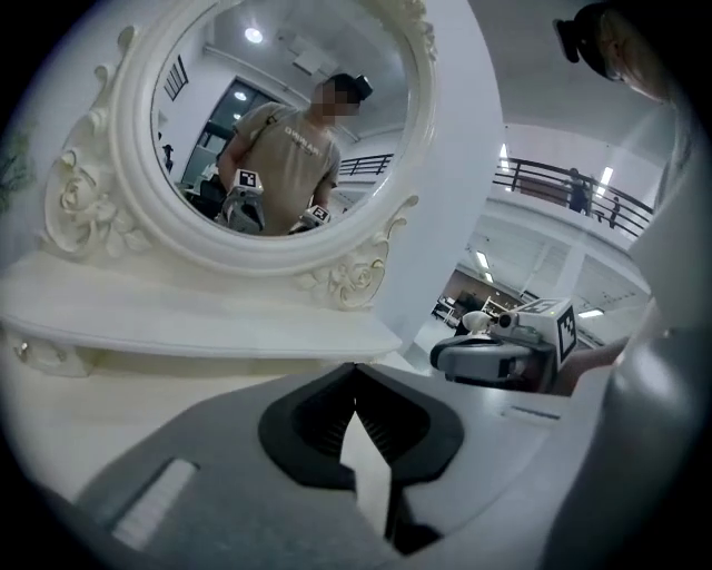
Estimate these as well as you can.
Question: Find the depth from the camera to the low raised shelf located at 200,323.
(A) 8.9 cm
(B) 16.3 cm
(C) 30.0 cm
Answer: (B)

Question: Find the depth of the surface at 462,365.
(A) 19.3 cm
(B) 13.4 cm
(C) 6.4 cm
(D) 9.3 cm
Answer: (B)

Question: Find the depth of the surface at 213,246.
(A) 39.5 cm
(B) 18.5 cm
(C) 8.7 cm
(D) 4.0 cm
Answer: (B)

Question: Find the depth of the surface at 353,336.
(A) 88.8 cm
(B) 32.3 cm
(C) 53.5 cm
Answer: (B)

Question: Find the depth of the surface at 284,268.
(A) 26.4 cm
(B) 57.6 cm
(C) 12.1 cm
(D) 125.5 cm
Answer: (A)

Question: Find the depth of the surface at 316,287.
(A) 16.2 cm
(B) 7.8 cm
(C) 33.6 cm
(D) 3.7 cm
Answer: (C)

